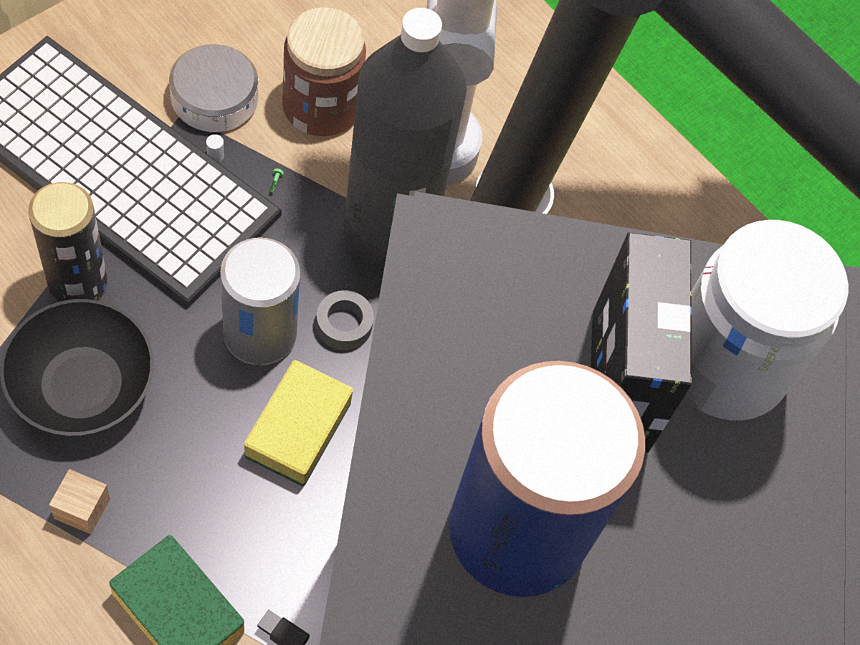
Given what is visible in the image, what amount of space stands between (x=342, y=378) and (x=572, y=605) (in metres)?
0.66

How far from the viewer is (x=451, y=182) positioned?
4.663 ft

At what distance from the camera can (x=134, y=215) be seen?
1.35 metres

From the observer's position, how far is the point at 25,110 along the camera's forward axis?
1.39 meters

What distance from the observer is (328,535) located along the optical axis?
4.112ft

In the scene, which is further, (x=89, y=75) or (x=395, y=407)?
(x=89, y=75)

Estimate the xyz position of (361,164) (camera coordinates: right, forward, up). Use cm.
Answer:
(-5.8, 124.8, 13.4)

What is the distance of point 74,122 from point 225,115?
0.14m

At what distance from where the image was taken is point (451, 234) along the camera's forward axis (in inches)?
29.95

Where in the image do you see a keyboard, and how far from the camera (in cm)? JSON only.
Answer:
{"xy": [126, 170], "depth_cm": 137.9}

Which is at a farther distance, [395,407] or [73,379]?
[73,379]

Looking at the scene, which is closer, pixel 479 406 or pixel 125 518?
pixel 479 406

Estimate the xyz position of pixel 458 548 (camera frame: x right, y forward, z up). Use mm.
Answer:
(13, 670, -103)

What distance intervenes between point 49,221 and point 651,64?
64.34 inches

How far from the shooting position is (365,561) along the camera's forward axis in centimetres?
67.7

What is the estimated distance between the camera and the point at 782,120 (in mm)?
777

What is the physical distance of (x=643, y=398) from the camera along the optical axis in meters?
0.66

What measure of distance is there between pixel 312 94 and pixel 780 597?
31.87 inches

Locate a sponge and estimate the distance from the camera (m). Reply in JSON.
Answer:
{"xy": [298, 423], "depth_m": 1.262}
